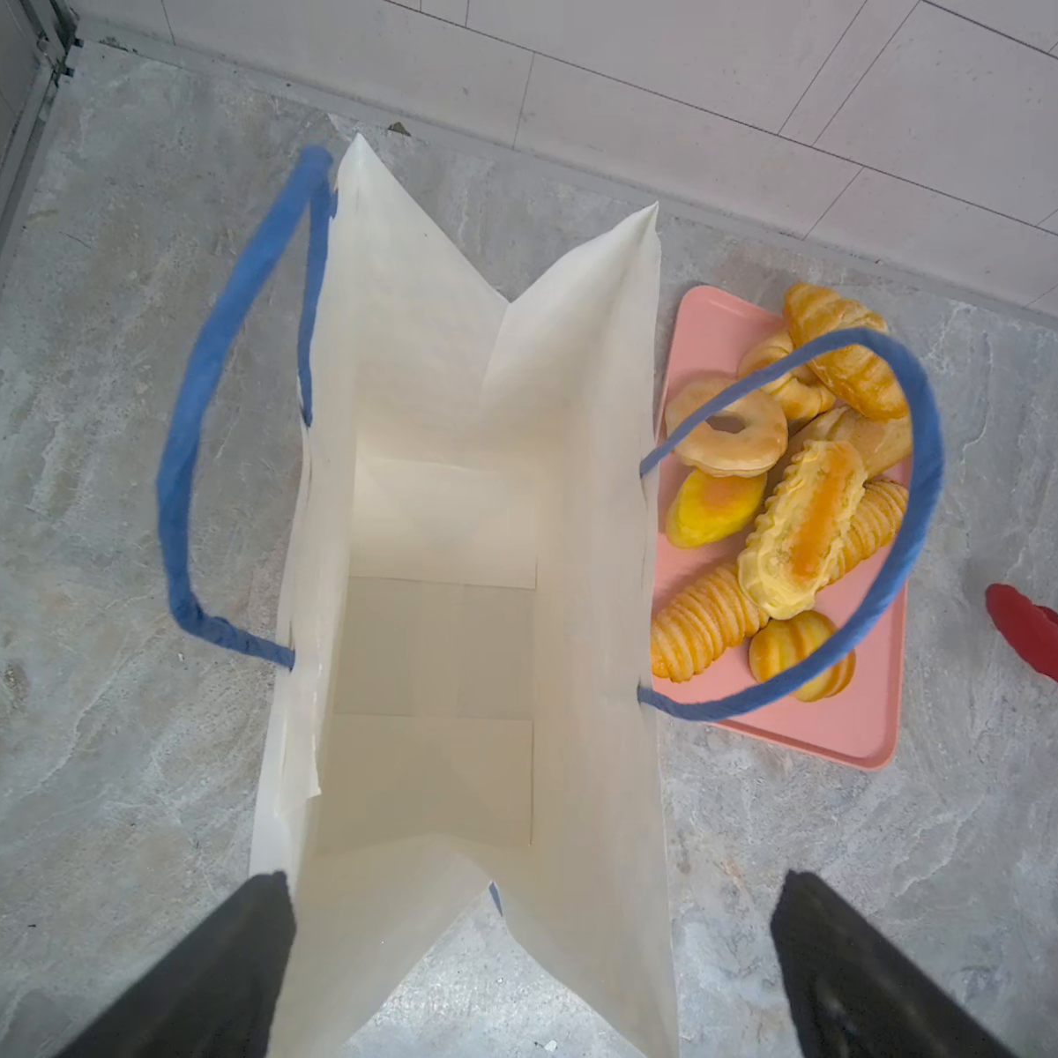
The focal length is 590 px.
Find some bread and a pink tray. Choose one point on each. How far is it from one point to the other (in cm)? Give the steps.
Bread: at (713, 614), depth ~ 46.6 cm
Pink tray: at (842, 729), depth ~ 50.4 cm
Gap in the image plane ~ 15.5 cm
Depth gap = 50.4 - 46.6 = 3.8 cm
Distance = sqrt(gap in the image plane**2 + depth gap**2) = sqrt(15.5**2 + 3.8**2) = 16.0 cm
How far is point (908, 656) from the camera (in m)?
0.539
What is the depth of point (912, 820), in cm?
50.6
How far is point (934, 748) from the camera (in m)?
0.526
